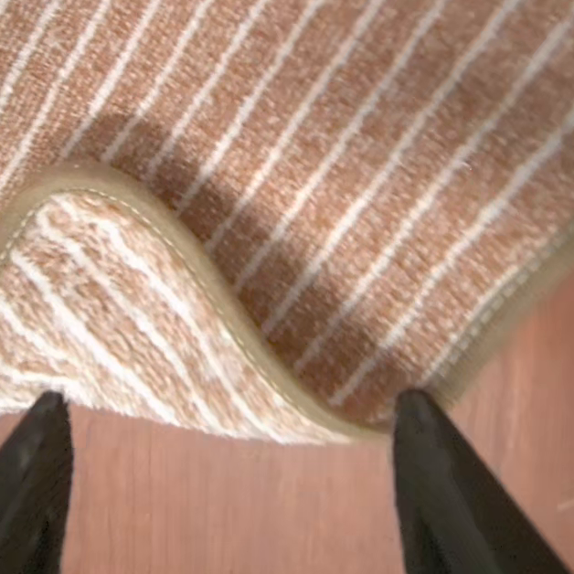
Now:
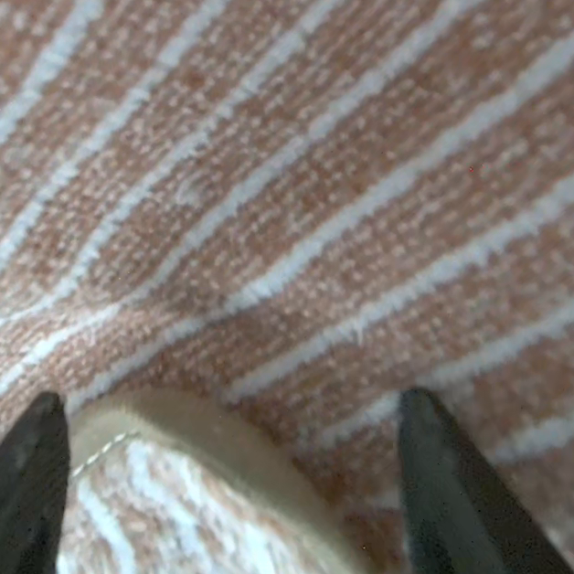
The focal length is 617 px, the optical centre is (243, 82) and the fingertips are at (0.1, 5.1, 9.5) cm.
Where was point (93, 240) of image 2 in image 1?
[8, 81]
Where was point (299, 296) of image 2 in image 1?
[124, 88]
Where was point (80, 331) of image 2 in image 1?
[12, 170]
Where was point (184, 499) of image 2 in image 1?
[72, 232]
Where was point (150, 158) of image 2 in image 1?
[31, 21]
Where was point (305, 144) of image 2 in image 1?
[110, 1]
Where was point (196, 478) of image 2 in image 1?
[72, 204]
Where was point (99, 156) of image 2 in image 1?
[3, 19]
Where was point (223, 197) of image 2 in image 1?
[75, 42]
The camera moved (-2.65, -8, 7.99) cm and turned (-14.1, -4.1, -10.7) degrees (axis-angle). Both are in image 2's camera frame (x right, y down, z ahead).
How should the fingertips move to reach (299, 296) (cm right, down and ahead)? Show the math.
Match in image 1: (124, 88)
Lens distortion: small
Corrected for the turn = (124, 88) rotated by (14.1, 4.1, 10.7) degrees = (181, -84)
Disparity in y = -84 − 296 = -380 px
Pixels from centre = -84 − 82 = -166 px
Depth = (focal length × move down − pixels from centre × move ahead) ÷ disparity = (617 × (-8) − (-166) × 7.99) ÷ (-380) = (-4936 − (-1326.34)) ÷ (-380) = -3609.66 ÷ (-380) = 9.5 cm
Right of the camera ≈ 0.9 cm
Down from the camera ≈ 3.1 cm
Offset = (right, down, depth) − fingertips = (0.9, 3.1, 9.5) − (0.1, 5.1, 9.5) = (0.8, -2.0, 0.0) cm
Between the fingers? maybe
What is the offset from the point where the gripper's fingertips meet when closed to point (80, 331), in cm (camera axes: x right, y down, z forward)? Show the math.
Match in image 1: (12, 170)
Lens distortion: small
Corrected for the turn = (12, 170) rotated by (14.1, 4.1, 10.7) degrees = (62, -22)
Disparity in y = -22 − 331 = -353 px
Pixels from centre = -22 − 82 = -104 px
Depth = (focal length × move down − pixels from centre × move ahead) ÷ disparity = (617 × (-8) − (-104) × 7.99) ÷ (-353) = (-4936 − (-830.96)) ÷ (-353) = -4105.04 ÷ (-353) = 11.6 cm
Right of the camera ≈ -3.1 cm
Down from the camera ≈ 4.4 cm
Offset = (right, down, depth) − fingertips = (-3.1, 4.4, 11.6) − (0.1, 5.1, 9.5) = (-3.2, -0.7, 2.1) cm
Between the fingers? no
